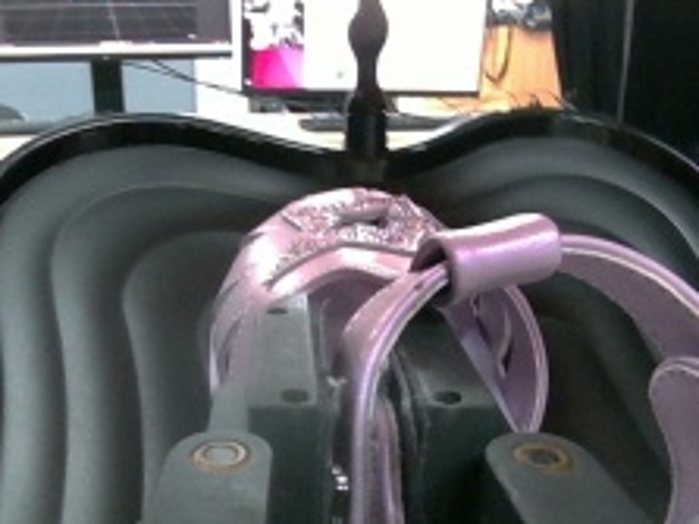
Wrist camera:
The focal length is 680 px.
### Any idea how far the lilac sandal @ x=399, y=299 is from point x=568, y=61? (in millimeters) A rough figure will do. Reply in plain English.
The 3D distance between the lilac sandal @ x=399, y=299 and point x=568, y=61 comes to 1673 millimetres.

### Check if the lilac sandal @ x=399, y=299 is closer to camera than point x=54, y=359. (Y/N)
Y

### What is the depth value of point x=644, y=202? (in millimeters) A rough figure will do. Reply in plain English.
The z-distance from the camera to point x=644, y=202 is 283 millimetres.

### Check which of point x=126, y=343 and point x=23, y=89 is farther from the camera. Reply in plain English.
Of point x=126, y=343 and point x=23, y=89, the more remote from the camera is point x=23, y=89.

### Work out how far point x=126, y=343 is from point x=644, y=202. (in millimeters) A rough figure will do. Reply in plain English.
From point x=126, y=343 to point x=644, y=202 it is 206 millimetres.

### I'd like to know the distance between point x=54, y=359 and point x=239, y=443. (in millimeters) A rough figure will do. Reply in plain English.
The direct distance between point x=54, y=359 and point x=239, y=443 works out to 135 millimetres.

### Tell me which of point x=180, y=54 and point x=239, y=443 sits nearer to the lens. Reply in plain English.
Between point x=180, y=54 and point x=239, y=443, the one that comes first in depth is point x=239, y=443.

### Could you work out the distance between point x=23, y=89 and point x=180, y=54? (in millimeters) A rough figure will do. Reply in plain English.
The Euclidean distance from point x=23, y=89 to point x=180, y=54 measures 425 millimetres.

